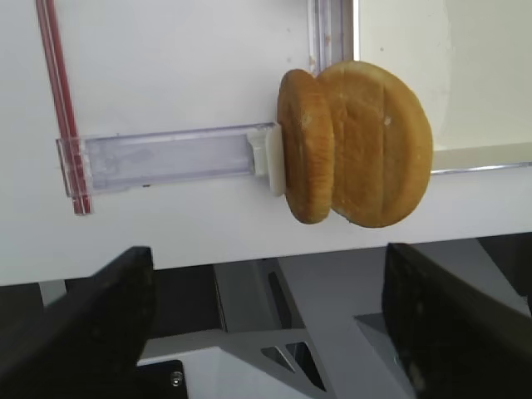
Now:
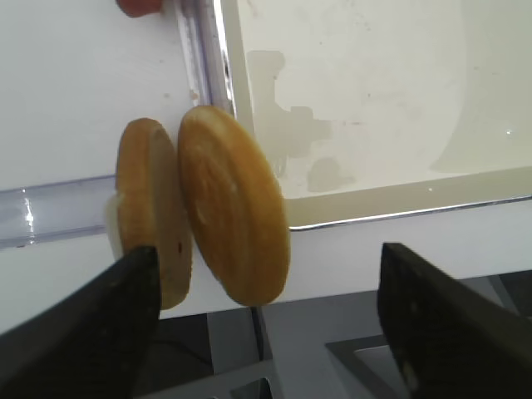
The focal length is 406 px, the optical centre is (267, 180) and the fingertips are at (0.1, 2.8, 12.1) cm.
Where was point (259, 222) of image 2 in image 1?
[414, 146]
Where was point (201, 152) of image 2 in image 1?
[344, 99]
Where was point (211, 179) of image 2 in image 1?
[353, 119]
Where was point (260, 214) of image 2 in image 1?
[416, 139]
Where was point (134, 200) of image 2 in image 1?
[321, 122]
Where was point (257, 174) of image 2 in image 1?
[415, 108]
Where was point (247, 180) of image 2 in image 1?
[405, 112]
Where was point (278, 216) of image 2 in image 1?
[430, 141]
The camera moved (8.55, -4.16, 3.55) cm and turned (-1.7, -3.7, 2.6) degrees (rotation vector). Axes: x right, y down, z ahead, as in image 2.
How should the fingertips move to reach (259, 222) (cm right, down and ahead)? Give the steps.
Match in image 1: (414, 146)
Lens distortion: small
Corrected for the turn = (414, 146) rotated by (1.7, 3.7, -2.6) degrees = (443, 125)
Disparity in x = 443 - 259 = 184 px
Pixels from centre = 443 - 267 = 176 px
Depth = (focal length × move right - pixels from centre × move ahead) / disparity = (406 × 8.55 - 176 × 3.55) / 184 = (3471.3 - 624.8) / 184 = 2846.5 / 184 = 15.5 cm
Right of the camera = (x - centre x) × depth / focal length = (259 - 267) × 15.5 / 406 = -0.3 cm
Down from the camera = (y - centre y) × depth / focal length = (222 - 180) × 15.5 / 406 = 1.6 cm
From the fingertips = (right, down, depth) - fingertips = (-0.3, 1.6, 15.5) - (0.1, 2.8, 12.1) = (-0.4, -1.2, 3.4) cm
Between the fingers? no
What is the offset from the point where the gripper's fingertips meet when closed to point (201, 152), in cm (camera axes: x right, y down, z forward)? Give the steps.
Match in image 1: (344, 99)
Lens distortion: small
Corrected for the turn = (344, 99) rotated by (1.7, 3.7, -2.6) degrees = (368, 81)
Disparity in x = 368 - 201 = 167 px
Pixels from centre = 368 - 267 = 101 px
Depth = (focal length × move right - pixels from centre × move ahead) / disparity = (406 × 8.55 - 101 × 3.55) / 167 = (3471.3 - 358.55) / 167 = 3112.75 / 167 = 18.6 cm
Right of the camera = (x - centre x) × depth / focal length = (201 - 267) × 18.6 / 406 = -3.0 cm
Down from the camera = (y - centre y) × depth / focal length = (152 - 180) × 18.6 / 406 = -1.3 cm
From the fingertips = (right, down, depth) - fingertips = (-3.0, -1.3, 18.6) - (0.1, 2.8, 12.1) = (-3.1, -4.1, 6.5) cm
Between the fingers? no
